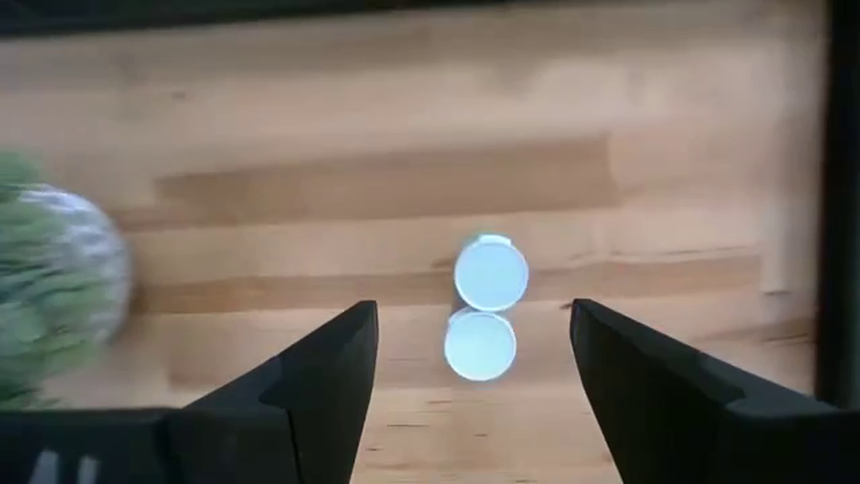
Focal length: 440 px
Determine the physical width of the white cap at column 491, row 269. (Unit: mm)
26 mm
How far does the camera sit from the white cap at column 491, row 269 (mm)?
156 mm
